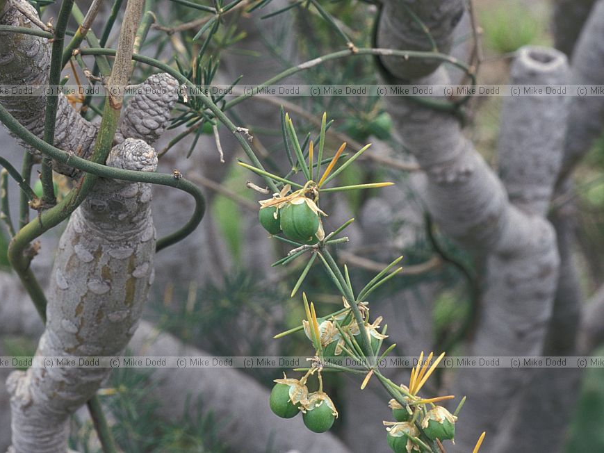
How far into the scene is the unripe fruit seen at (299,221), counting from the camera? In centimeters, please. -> 21.1 centimeters
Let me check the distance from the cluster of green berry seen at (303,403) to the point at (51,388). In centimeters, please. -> 8.9 centimeters
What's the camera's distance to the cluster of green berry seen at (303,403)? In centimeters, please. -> 22.8 centimeters
